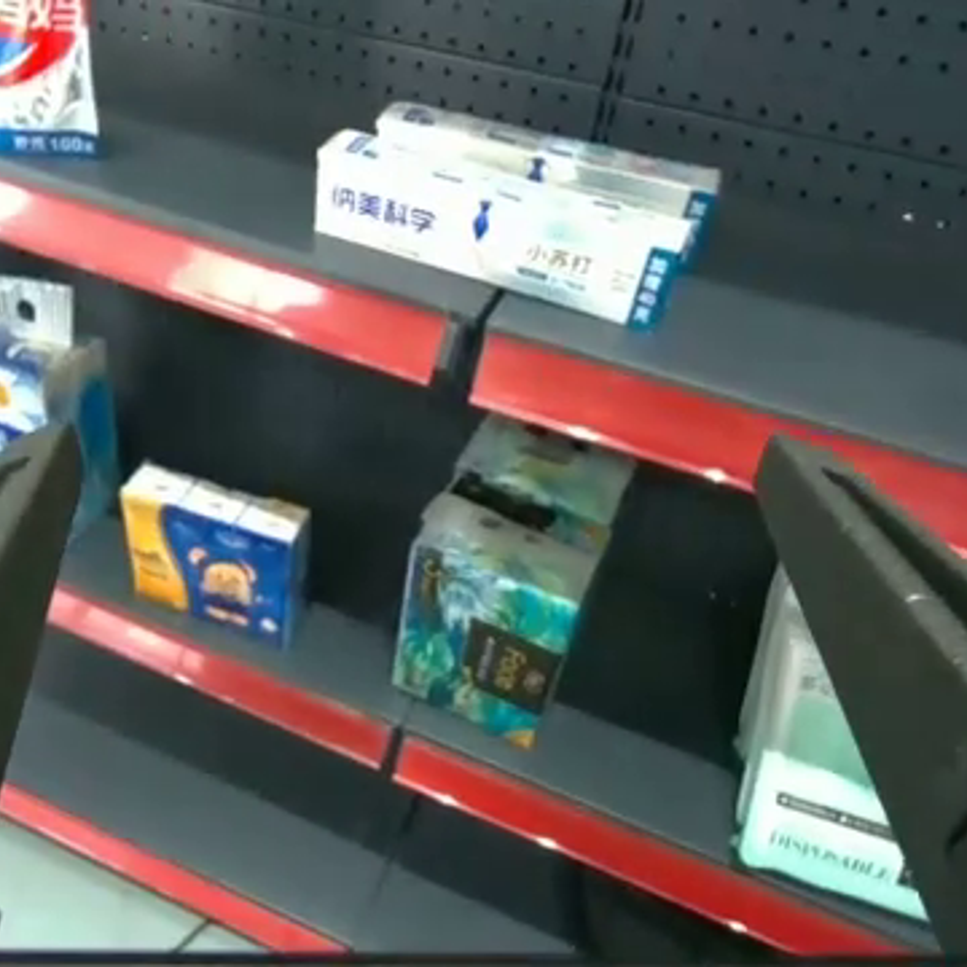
| the toothpaste box @ (570, 245)-the teal box @ (500, 578) closer to camera | The toothpaste box |
| width of the toothpaste box @ (570, 245) in scene | 5.9 cm |
| the toothpaste box @ (570, 245) max extent | 21.7 cm |
| the teal box @ (500, 578) width | 13.1 cm |
| distance between the teal box @ (500, 578) and the toothpaste box @ (570, 245) | 25.4 cm |
